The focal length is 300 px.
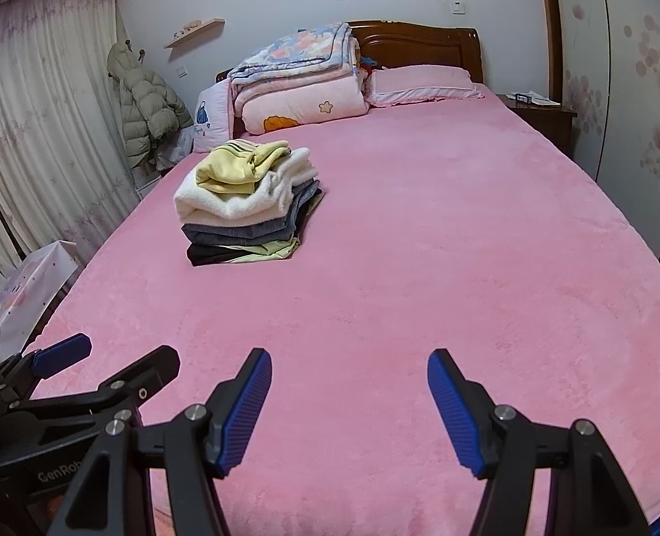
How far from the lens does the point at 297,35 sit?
116.8 centimetres

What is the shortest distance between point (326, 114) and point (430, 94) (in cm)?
56.1

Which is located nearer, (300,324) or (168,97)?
(300,324)

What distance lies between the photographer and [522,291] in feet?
1.236

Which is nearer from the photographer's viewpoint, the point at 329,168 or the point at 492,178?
the point at 492,178

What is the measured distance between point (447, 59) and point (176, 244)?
5.776 ft

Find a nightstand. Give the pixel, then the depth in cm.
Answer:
[537,111], 117.4 cm

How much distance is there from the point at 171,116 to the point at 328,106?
115.4 centimetres

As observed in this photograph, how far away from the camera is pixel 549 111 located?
45.45 inches

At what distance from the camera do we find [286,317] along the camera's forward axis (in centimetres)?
45.1

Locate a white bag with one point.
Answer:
[27,291]

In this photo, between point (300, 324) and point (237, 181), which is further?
point (237, 181)

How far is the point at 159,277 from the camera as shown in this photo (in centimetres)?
64.2

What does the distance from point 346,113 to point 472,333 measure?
122.3 cm

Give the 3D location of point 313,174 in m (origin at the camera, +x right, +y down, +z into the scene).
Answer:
(-0.042, -0.222, 0.675)

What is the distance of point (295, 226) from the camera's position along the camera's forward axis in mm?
579

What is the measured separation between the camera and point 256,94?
4.091ft

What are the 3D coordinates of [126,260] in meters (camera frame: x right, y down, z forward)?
(-0.649, -0.028, 0.777)

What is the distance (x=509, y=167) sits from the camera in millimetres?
654
